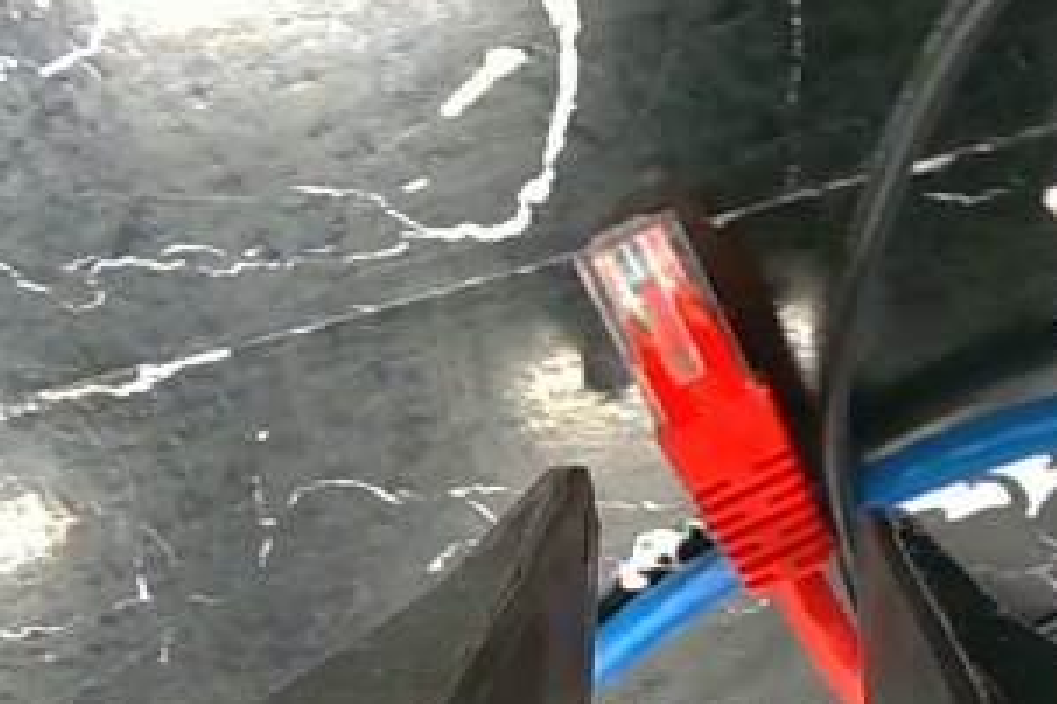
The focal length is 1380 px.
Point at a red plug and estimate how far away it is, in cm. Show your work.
Position in the image: (722, 429)
Opposite edges: (693, 495), (793, 445)
Span in pixels = √((793 − 693)² + (495 − 445)²) = 112 px
Actual span ≈ 1.2 cm
Distance from the camera = focal length × actual span / span in pixels = 1380 × 1.2 / 112 = 14.8 cm
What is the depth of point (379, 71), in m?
0.143
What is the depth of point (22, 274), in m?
0.156
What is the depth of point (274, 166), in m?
0.149
